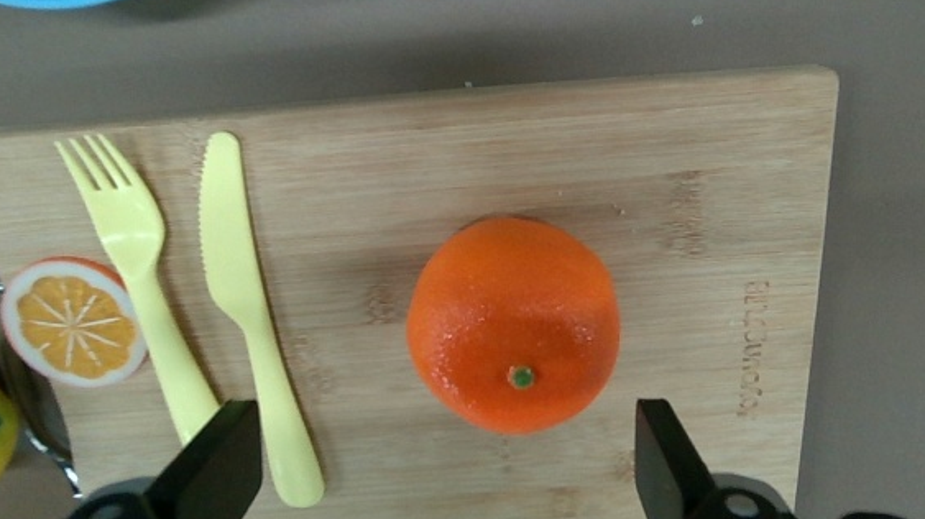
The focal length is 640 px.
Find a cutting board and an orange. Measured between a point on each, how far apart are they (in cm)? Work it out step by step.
Cutting board: pixel (690, 178), depth ≈ 24.2 cm
Orange: pixel (511, 314), depth ≈ 20.3 cm
Offset in the image plane ≈ 8.2 cm
Depth offset = 24.2 - 20.3 = 3.9 cm
Straight-line distance = √(offset in the image plane² + depth offset²) = √(8.2² + 3.9²) = 9.1 cm
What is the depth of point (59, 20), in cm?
23.3
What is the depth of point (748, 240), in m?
0.251
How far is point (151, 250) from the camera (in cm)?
24.1
